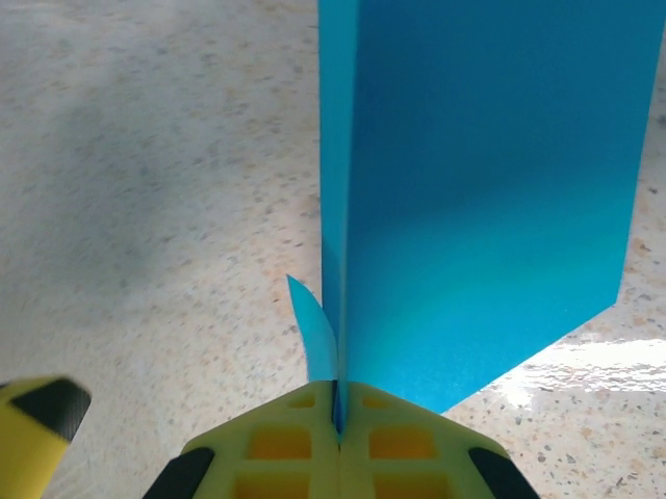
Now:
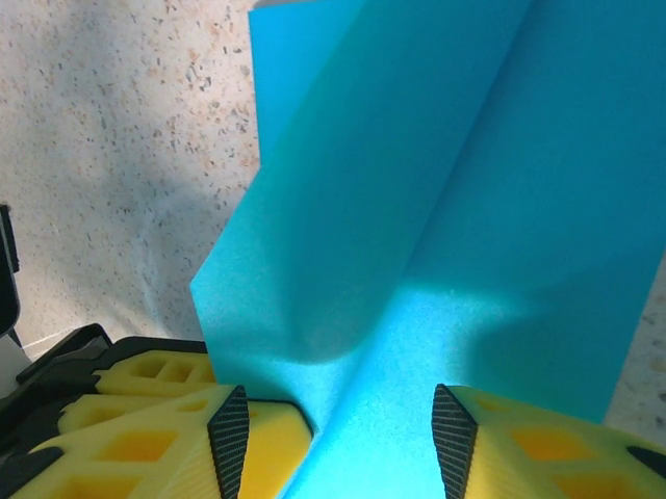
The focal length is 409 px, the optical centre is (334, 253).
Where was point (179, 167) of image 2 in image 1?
[221, 181]
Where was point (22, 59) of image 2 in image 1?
[58, 145]
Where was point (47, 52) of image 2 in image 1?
[87, 130]
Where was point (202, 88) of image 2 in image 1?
[239, 113]
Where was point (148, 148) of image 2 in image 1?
[190, 175]
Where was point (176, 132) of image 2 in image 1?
[217, 153]
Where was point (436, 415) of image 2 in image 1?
on the gripper
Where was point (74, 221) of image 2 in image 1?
[106, 275]
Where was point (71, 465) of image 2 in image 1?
on the gripper
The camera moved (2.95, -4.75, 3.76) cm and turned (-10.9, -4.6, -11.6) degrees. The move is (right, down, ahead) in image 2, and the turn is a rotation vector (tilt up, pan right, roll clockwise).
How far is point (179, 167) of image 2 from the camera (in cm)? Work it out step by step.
Same point in image 1: (221, 181)
Lens distortion: small
Without the rotation = (221, 181) rotated by (10.9, 4.6, 11.6) degrees = (275, 80)
Disparity in x = 275 − 179 = 96 px
Pixels from centre = 275 − 334 = -59 px
Depth = (focal length × move right − pixels from centre × move ahead) / disparity = (409 × 2.95 − (-59) × 3.76) / 96 = (1206.55 − (-221.84)) / 96 = 1428.39 / 96 = 14.9 cm
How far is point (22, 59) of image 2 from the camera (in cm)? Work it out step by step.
Same point in image 1: (58, 145)
Lens distortion: small
Without the rotation = (58, 145) rotated by (10.9, 4.6, 11.6) degrees = (118, 11)
Disparity in x = 118 − 22 = 96 px
Pixels from centre = 118 − 334 = -216 px
Depth = (focal length × move right − pixels from centre × move ahead) / disparity = (409 × 2.95 − (-216) × 3.76) / 96 = (1206.55 − (-812.16)) / 96 = 2018.71 / 96 = 21.0 cm
